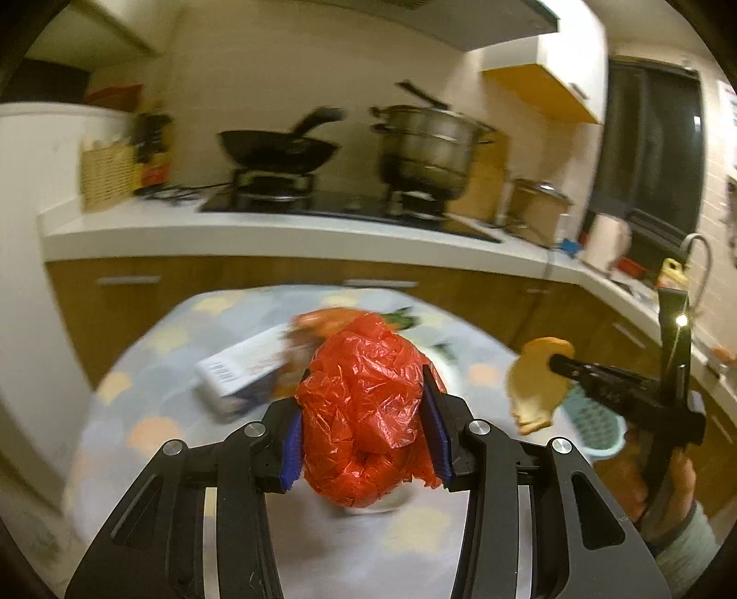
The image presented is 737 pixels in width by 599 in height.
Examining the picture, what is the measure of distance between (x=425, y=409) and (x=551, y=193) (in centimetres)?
109.7

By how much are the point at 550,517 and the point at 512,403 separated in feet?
0.80

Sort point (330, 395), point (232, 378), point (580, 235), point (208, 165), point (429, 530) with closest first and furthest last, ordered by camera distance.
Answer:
point (330, 395)
point (429, 530)
point (232, 378)
point (208, 165)
point (580, 235)

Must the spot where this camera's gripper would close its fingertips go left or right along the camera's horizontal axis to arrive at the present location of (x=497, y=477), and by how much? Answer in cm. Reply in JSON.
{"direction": "right", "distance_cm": 3.0}

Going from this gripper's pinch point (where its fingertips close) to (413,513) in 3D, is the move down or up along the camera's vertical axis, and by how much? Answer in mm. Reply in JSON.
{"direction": "down", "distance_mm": 138}

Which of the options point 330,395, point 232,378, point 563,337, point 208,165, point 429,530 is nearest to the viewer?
point 330,395

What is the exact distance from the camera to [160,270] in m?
0.38

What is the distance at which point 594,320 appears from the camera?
2.406 feet

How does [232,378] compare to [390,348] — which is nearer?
[390,348]

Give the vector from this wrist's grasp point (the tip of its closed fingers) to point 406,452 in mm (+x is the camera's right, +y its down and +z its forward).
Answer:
(14, 17, -41)

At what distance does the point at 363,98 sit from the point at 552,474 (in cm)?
110.6

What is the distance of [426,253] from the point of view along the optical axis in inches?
21.17

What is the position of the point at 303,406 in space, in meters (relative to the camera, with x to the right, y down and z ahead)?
(-0.022, 0.034, 0.091)

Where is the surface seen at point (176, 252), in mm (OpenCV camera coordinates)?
(-310, -86, 376)

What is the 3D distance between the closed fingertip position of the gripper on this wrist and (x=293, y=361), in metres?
0.15

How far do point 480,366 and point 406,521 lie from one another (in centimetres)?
25.7

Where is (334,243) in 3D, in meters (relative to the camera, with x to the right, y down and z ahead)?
(-0.057, -0.106, 0.466)

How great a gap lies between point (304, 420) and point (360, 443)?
0.02 meters

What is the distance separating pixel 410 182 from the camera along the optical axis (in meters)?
0.72

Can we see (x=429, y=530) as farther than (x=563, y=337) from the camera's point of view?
No

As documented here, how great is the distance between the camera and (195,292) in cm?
43.0

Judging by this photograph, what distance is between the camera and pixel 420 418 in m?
0.10

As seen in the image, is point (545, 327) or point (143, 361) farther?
point (545, 327)

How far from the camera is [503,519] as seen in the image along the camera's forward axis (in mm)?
40

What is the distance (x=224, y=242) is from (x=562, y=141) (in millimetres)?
1566

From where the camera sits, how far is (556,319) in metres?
0.86

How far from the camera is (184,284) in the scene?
1.358 feet
